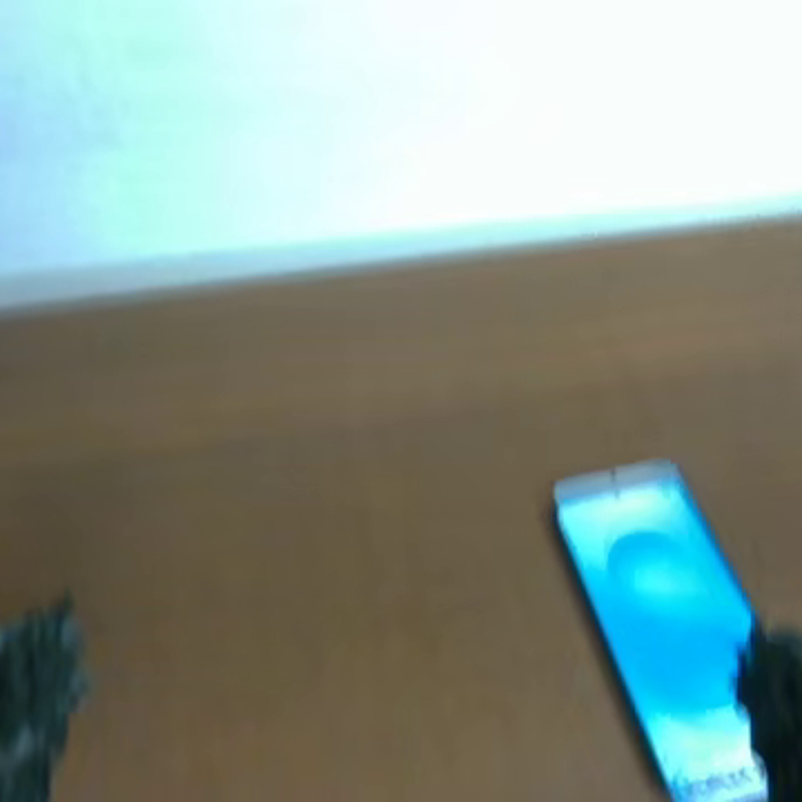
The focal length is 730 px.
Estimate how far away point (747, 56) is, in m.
0.481
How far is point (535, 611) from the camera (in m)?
0.364
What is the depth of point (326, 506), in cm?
40.8
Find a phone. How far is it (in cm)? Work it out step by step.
Pixel: (671, 609)
Edges: (613, 659), (750, 604)
Size in pixels = √((750 − 613)² + (659 − 604)²) = 148 px
Actual size ≈ 7.4 cm
Distance = focal length × actual size / size in pixels = 730 × 7.4 / 148 = 36.5 cm
